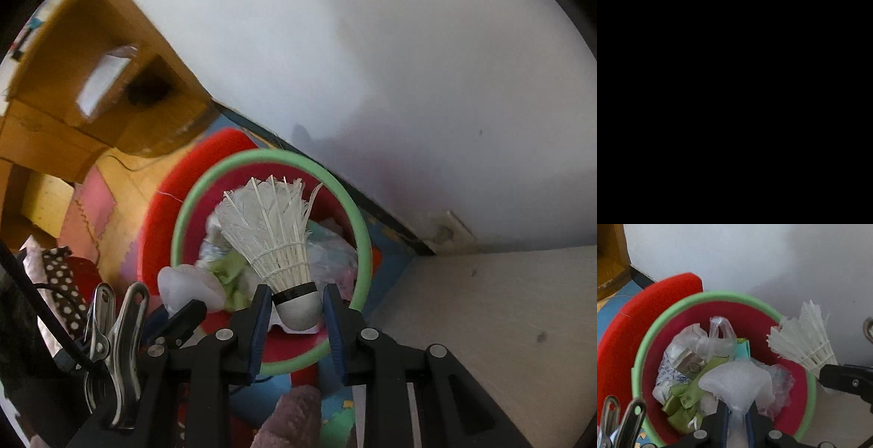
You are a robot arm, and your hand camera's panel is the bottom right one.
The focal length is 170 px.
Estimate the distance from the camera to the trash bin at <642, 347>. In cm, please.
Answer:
about 19.5 cm
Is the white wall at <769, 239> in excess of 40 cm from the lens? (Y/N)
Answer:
N
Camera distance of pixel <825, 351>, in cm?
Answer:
about 12.7 cm
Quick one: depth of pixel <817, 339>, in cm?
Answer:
about 12.9 cm
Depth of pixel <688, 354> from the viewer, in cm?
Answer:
about 21.6 cm
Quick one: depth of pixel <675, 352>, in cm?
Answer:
about 22.6 cm
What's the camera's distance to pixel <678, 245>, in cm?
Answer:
about 41.2 cm
